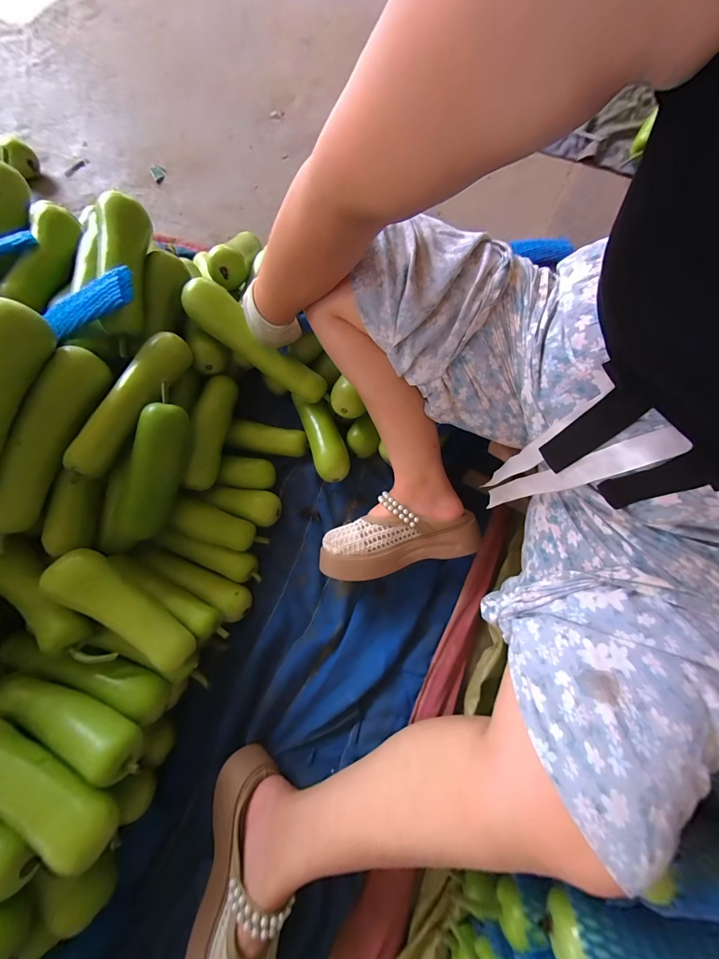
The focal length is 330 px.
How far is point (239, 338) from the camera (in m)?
0.52
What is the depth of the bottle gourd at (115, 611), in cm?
43.4
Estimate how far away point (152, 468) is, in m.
0.45
